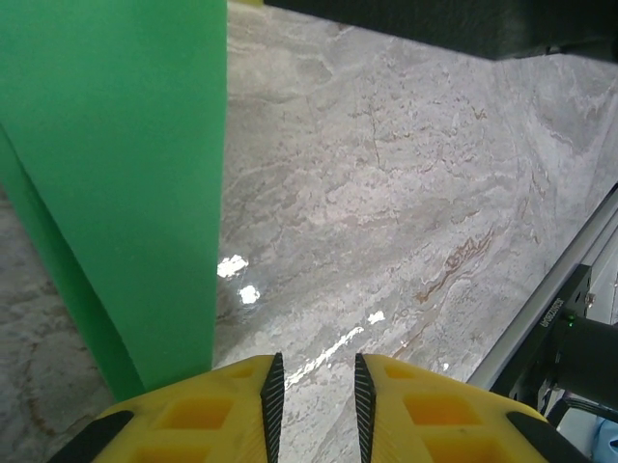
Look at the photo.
Find the gripper displacement, left-right and up-down in the camera view, that aligns it with the thin bright green paper sheet @ x=112, y=84. (in centimetres) A rough figure will do. 4 left / 7 up
